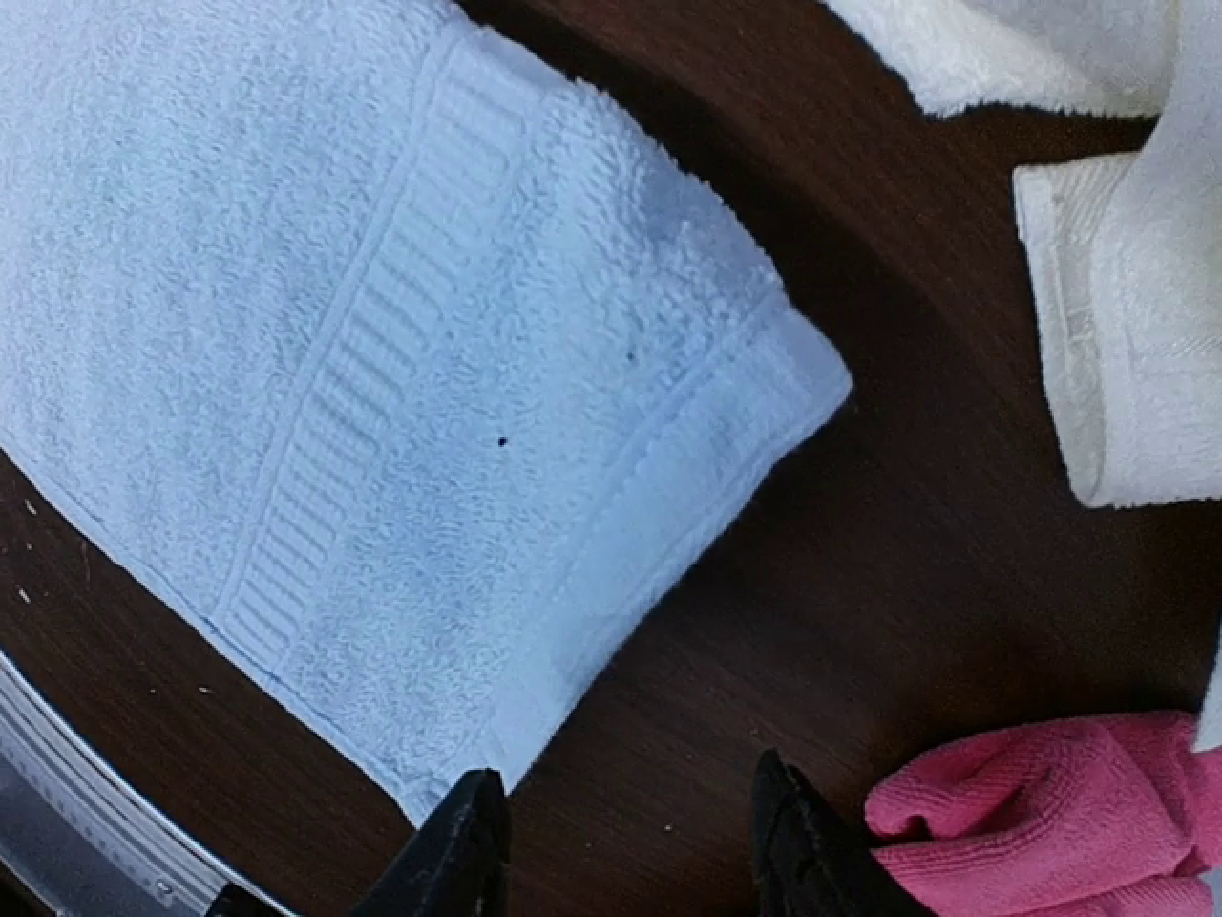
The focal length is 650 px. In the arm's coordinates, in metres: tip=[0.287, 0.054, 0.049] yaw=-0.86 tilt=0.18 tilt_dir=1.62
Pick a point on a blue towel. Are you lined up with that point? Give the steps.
Blue towel: at (392, 358)
Going straight down, the gripper lands at: (658, 657)
Error right in the image: about -0.047 m
Error up in the image: about 0.063 m
Image right, in the arm's axes = (cos(yaw), sin(yaw)) = (cos(-0.86), sin(-0.86)) = (0.652, -0.758)
Image up, in the arm's axes = (-sin(yaw), cos(yaw)) = (0.758, 0.652)
Move = error right * image right + error up * image up = -0.047 * (0.652, -0.758) + 0.063 * (0.758, 0.652) = (0.017, 0.077) m
Goal = tip + move = (0.287, 0.054) + (0.017, 0.077) = (0.304, 0.131) m
Length of the move = sqrt(0.017^2 + 0.077^2) = 0.079 m
Lined up (within 0.02 m)? 0.079 >= 0.02, so no
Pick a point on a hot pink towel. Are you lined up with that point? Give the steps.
Hot pink towel: at (1066, 816)
Going straight down, the gripper lands at: (658, 657)
Error right in the image: about 0.088 m
Error up in the image: about -0.022 m
Image right, in the arm's axes = (cos(yaw), sin(yaw)) = (cos(-0.86), sin(-0.86)) = (0.652, -0.758)
Image up, in the arm's axes = (-sin(yaw), cos(yaw)) = (0.758, 0.652)
Move = error right * image right + error up * image up = 0.088 * (0.652, -0.758) + (-0.022) * (0.758, 0.652) = (0.041, -0.081) m
Goal = tip + move = (0.287, 0.054) + (0.041, -0.081) = (0.328, -0.027) m
Length of the move = sqrt(0.041^2 + (-0.081)^2) = 0.091 m
Lined up (within 0.02 m)? 0.091 >= 0.02, so no
